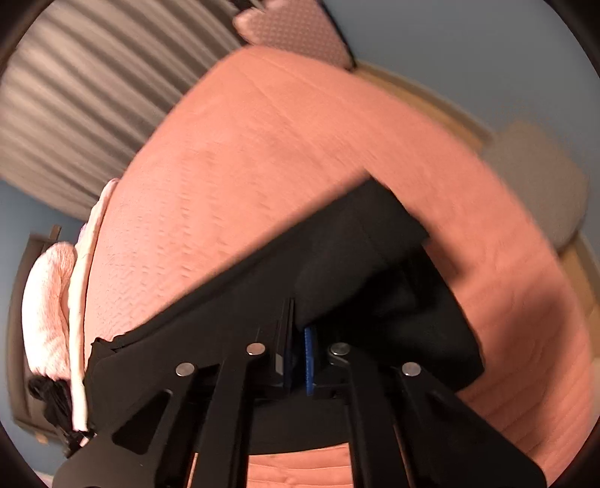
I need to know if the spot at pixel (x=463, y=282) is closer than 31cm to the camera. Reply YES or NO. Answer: YES
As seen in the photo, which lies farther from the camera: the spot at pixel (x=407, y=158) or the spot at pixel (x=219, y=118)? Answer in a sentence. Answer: Between the spot at pixel (x=219, y=118) and the spot at pixel (x=407, y=158), the one that lies farther from the camera is the spot at pixel (x=219, y=118).
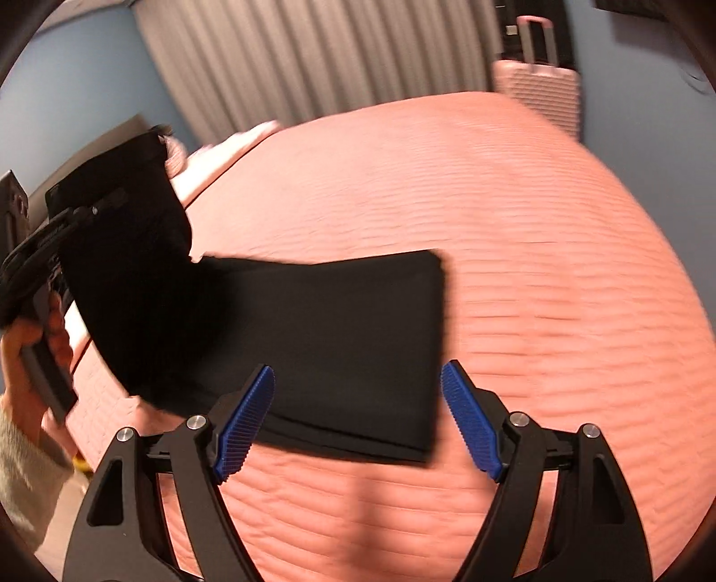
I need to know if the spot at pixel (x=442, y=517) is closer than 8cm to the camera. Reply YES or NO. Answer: NO
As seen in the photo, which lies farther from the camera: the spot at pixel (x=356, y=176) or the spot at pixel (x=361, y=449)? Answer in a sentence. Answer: Between the spot at pixel (x=361, y=449) and the spot at pixel (x=356, y=176), the one that lies farther from the camera is the spot at pixel (x=356, y=176).
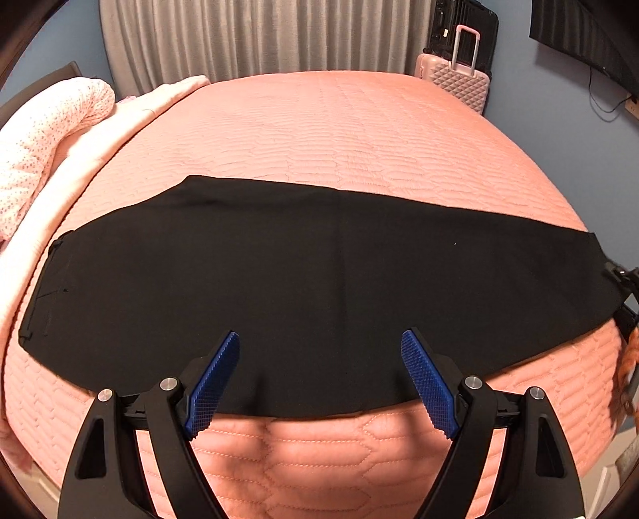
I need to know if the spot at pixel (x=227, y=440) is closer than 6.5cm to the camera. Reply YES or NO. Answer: NO
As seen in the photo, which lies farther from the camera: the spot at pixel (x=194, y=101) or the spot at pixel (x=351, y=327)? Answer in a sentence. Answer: Between the spot at pixel (x=351, y=327) and the spot at pixel (x=194, y=101), the one that lies farther from the camera is the spot at pixel (x=194, y=101).
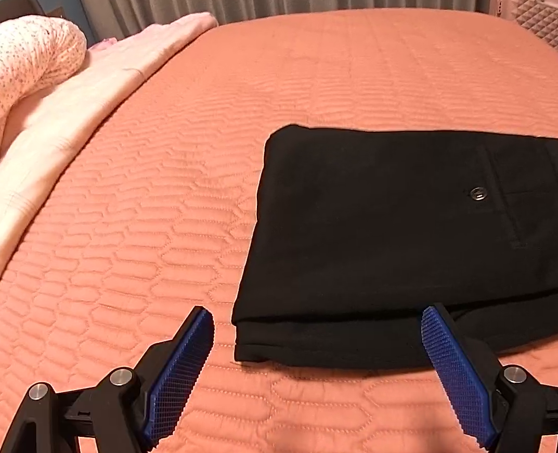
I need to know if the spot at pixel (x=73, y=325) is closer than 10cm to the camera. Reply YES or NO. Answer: NO
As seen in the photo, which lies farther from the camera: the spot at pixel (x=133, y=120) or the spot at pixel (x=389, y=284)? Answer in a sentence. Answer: Between the spot at pixel (x=389, y=284) and the spot at pixel (x=133, y=120), the one that lies farther from the camera is the spot at pixel (x=133, y=120).
